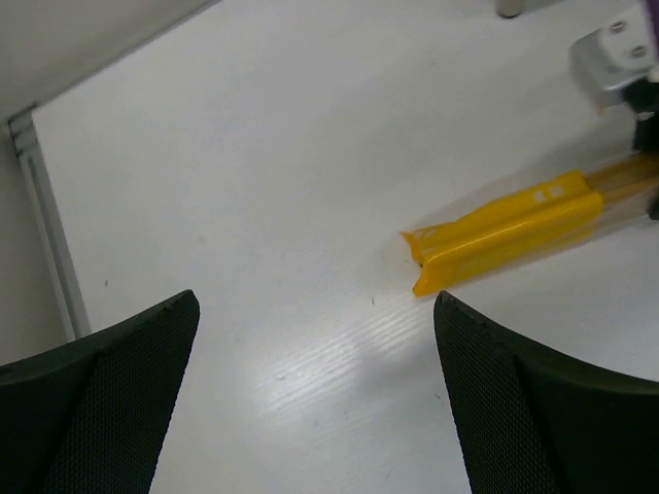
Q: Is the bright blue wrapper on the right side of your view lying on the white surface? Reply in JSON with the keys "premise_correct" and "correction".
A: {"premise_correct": false, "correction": "The wrapper-like item on the right is yellow, not blue."}
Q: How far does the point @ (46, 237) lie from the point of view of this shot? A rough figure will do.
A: 50 centimeters.
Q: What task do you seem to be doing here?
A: Possibly picking up the yellow packet-like item
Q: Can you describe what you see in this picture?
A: Two dark gripper fingers reach over a pale, flat surface, with a yellow and clear packet-like item on the right and part of another object at the right edge.
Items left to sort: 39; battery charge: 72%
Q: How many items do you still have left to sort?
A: 39 items
